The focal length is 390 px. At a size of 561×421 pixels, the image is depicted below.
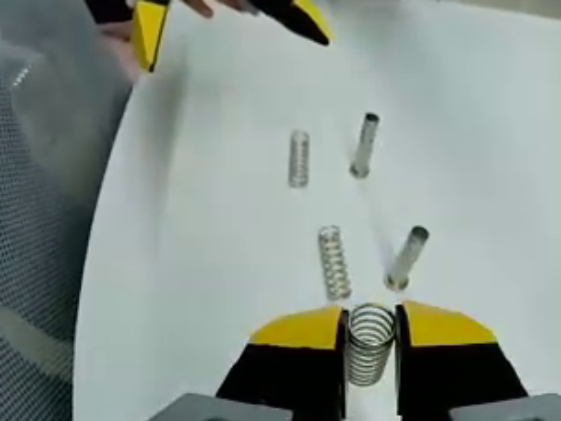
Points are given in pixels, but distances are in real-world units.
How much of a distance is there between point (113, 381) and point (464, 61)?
1.774ft

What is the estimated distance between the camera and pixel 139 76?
1.344 ft

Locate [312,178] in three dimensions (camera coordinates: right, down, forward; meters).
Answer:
(0.027, -0.027, 0.322)

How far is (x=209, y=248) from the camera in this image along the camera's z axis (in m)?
0.28

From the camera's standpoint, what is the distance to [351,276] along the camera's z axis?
10.37 inches

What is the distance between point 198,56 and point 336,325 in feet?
1.37

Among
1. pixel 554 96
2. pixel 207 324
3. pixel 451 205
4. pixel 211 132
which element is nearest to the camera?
pixel 207 324

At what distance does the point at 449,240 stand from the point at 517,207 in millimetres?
85

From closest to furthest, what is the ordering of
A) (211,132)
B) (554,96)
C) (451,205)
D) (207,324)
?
1. (207,324)
2. (451,205)
3. (211,132)
4. (554,96)

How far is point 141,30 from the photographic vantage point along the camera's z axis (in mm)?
216

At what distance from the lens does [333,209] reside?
0.30 m

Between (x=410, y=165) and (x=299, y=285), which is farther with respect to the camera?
(x=410, y=165)

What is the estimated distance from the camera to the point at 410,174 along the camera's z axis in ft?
1.07

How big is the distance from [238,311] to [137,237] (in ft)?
0.31

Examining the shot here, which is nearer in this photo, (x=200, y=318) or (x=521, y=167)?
(x=200, y=318)

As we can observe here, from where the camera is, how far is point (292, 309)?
248 mm

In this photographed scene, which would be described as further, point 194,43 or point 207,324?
point 194,43

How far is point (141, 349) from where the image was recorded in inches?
8.84

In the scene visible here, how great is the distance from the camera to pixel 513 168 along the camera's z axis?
13.10 inches

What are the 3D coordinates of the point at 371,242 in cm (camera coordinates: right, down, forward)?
(6.6, 2.5, 28.2)

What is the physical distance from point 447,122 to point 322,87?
0.14 metres

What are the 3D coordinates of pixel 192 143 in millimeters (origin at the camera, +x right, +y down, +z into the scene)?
(-80, -58, 343)

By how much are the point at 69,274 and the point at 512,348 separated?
1.061 feet
